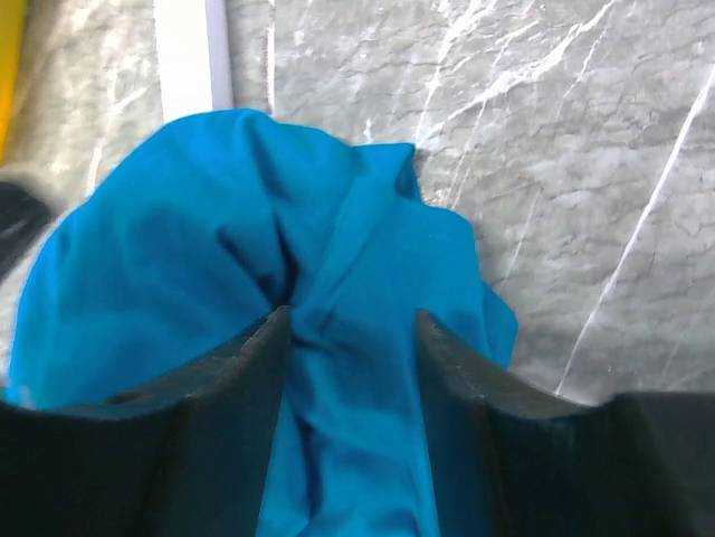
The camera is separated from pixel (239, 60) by 23.7 cm.
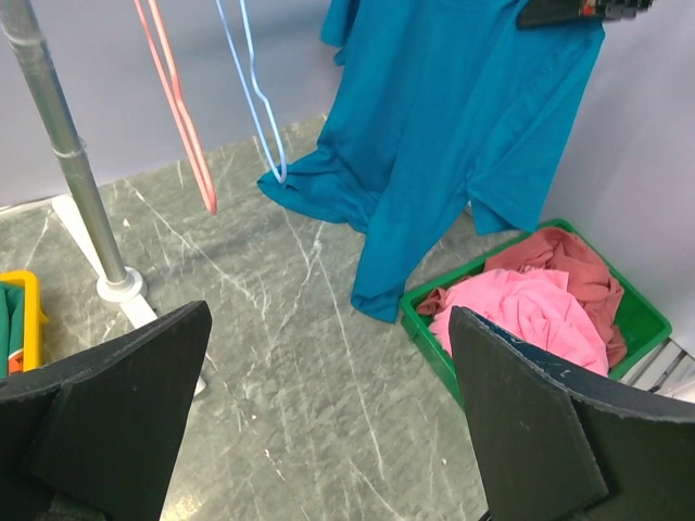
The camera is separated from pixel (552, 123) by 40.9 cm.
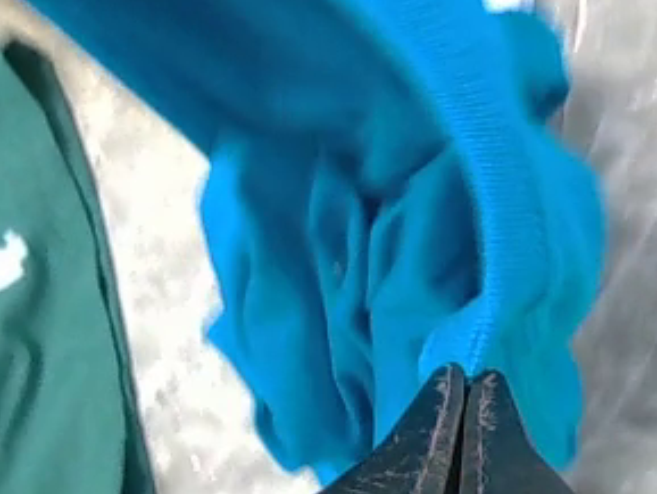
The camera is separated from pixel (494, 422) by 11.4 cm.
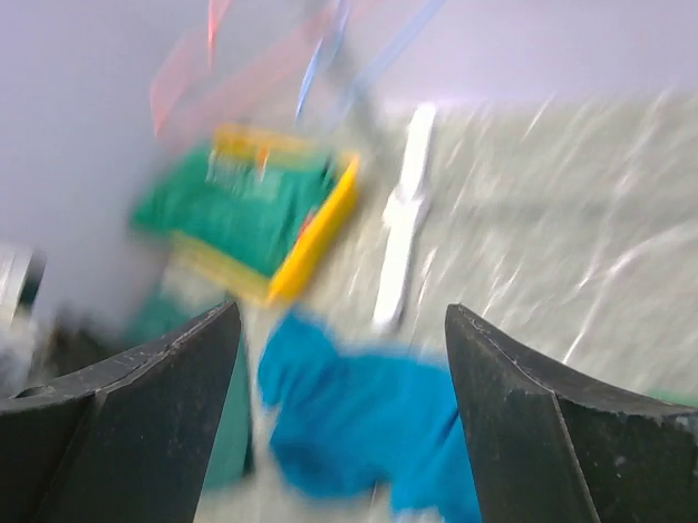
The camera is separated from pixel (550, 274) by 52.9 cm.
